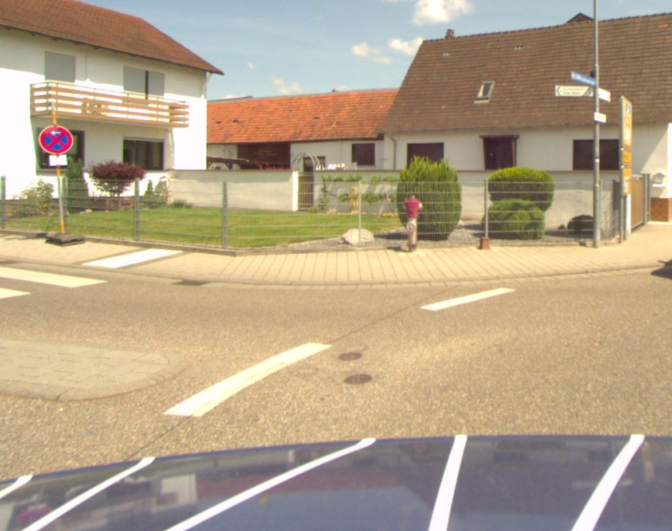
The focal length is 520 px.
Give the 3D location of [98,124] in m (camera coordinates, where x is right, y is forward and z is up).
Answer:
(-8.30, 21.11, 5.31)

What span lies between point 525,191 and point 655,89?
8.88m

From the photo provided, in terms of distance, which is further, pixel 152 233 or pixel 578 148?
pixel 578 148

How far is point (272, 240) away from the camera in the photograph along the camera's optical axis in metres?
12.1

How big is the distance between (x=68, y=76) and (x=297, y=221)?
1105 cm

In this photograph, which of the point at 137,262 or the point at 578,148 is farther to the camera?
the point at 578,148

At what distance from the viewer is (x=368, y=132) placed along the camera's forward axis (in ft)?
85.3

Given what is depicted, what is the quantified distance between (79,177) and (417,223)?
44.6 feet

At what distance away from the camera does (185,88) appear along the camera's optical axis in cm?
2409

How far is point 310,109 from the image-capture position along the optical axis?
98.6 feet

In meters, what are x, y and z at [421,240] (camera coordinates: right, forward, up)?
(1.88, 11.05, 0.51)

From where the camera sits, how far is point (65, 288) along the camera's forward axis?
30.3ft

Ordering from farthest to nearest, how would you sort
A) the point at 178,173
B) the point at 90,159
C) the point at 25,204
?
the point at 178,173, the point at 90,159, the point at 25,204

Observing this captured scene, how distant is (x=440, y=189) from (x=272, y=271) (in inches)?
147

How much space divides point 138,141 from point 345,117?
9981mm

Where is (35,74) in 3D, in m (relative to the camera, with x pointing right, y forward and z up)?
(-9.83, 19.88, 6.64)

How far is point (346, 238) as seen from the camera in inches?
483

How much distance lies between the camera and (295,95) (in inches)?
1255

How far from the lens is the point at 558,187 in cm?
1319

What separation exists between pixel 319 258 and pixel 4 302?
14.4ft

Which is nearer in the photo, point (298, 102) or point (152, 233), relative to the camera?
point (152, 233)

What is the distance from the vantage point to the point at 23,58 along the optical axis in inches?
768

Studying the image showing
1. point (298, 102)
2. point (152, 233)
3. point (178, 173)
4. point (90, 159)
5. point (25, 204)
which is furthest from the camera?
point (298, 102)
